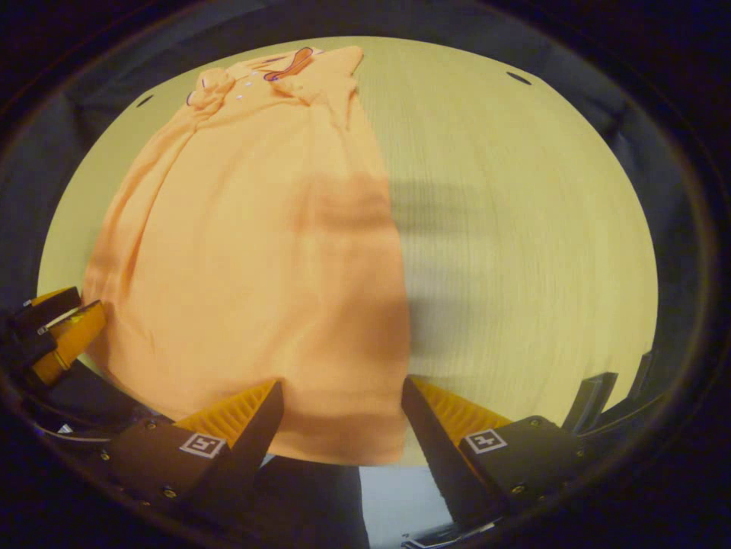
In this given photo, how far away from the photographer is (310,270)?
148mm

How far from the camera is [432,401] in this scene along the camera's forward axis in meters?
0.108

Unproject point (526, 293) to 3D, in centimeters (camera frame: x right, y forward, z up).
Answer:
(11.5, 14.6, -1.4)

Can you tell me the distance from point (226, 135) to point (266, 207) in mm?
120

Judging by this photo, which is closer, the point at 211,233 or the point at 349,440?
the point at 349,440

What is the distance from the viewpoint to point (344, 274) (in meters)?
0.148

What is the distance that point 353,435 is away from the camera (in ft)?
0.418

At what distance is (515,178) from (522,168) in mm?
21

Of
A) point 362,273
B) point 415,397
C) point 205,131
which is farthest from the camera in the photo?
point 205,131

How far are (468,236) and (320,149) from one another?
0.431 ft

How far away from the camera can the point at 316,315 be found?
14.3 cm

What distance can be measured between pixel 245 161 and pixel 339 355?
0.185 meters

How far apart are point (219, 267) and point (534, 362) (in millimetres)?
240

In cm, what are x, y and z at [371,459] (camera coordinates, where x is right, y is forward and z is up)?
(0.9, 12.3, -14.4)

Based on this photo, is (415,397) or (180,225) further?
(180,225)

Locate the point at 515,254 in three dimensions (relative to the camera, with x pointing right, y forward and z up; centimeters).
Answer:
(10.8, 15.1, 1.7)

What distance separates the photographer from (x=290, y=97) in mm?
182

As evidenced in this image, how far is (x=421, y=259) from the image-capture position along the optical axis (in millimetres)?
151

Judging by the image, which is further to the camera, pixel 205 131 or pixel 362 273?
pixel 205 131

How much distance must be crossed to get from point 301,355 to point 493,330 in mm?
125

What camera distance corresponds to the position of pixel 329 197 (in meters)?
0.157

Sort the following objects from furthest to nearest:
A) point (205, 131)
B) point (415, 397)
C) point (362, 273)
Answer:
point (205, 131) > point (362, 273) > point (415, 397)

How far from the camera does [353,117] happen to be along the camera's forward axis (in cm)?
17.4
